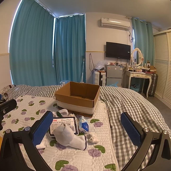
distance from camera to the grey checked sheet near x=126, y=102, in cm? ~46.7 cm
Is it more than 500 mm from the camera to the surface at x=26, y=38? Yes
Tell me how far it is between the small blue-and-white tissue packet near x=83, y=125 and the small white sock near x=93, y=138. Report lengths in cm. ~7.4 cm
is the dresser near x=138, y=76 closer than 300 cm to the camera Yes
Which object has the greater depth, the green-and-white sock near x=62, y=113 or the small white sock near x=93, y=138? The green-and-white sock
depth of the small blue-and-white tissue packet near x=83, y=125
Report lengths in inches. ~12.4 in
